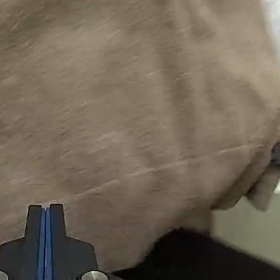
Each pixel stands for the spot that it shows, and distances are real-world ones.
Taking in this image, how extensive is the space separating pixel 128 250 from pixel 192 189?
0.062 m

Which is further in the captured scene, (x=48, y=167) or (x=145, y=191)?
(x=145, y=191)

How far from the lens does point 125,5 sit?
18.3cm

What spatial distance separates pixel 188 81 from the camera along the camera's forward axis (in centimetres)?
22.9

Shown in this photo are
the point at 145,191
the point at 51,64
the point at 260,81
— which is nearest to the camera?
the point at 51,64

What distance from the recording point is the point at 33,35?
141mm

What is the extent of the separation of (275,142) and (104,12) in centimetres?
21.8

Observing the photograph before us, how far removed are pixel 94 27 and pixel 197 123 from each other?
10.5 cm

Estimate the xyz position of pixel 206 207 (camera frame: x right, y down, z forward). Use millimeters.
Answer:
(55, 53, 259)

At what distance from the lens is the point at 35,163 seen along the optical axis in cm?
14.8

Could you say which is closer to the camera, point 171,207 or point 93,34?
point 93,34

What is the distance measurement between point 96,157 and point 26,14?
0.267 ft

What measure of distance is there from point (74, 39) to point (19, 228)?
0.098 m

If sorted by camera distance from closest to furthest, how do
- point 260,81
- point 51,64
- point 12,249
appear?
point 12,249 < point 51,64 < point 260,81

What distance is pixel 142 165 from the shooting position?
0.196m

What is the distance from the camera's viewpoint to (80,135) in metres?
0.166

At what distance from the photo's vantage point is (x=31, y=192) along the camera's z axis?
0.147 m

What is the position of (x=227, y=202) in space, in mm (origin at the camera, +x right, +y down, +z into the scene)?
(87, 59, 308)

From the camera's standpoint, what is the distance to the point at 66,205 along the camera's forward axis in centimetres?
16.2

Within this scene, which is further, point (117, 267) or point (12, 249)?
point (117, 267)

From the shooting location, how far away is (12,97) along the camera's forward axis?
0.137 meters

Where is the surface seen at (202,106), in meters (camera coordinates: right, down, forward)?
(0.047, -0.024, 0.239)
